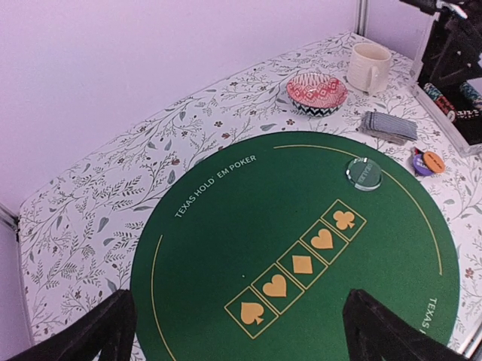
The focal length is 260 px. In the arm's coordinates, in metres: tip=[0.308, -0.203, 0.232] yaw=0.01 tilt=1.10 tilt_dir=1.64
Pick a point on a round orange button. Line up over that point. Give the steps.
Round orange button: pixel (434, 162)
Where the gripper would land: (262, 332)
Gap right in the image ≈ 0.313 m
Gap up in the image ≈ 0.222 m
Image right, in the arm's axes = (cos(yaw), sin(yaw)) = (cos(0.01), sin(0.01)) = (1.000, 0.010)
Image up, in the arm's axes = (-sin(yaw), cos(yaw)) = (-0.010, 1.000)
Move = gap right × image right + gap up × image up = 0.313 × (1.000, 0.010) + 0.222 × (-0.010, 1.000) = (0.311, 0.225) m
Target = tip + move = (0.308, -0.203) + (0.311, 0.225) = (0.619, 0.022) m
Distance to move = √(0.311² + 0.225²) = 0.384 m
Lined up before moving (within 0.02 m)? 0.384 ≥ 0.02, so no
